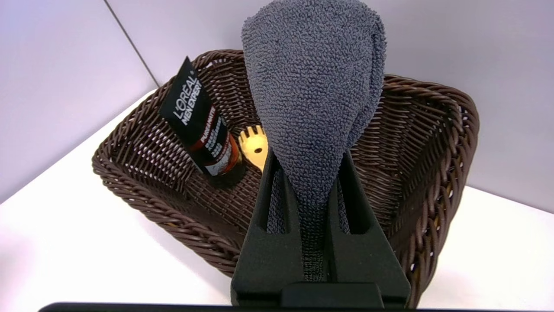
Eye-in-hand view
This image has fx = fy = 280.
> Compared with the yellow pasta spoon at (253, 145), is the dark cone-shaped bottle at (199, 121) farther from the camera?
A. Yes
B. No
B
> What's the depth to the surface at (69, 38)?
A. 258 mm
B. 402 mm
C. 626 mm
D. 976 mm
B
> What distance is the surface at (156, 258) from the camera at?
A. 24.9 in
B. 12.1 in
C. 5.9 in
B
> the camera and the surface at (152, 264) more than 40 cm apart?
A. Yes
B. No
B
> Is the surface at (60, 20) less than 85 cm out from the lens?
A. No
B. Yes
B
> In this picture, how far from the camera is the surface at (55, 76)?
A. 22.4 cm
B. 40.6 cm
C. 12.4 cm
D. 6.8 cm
B
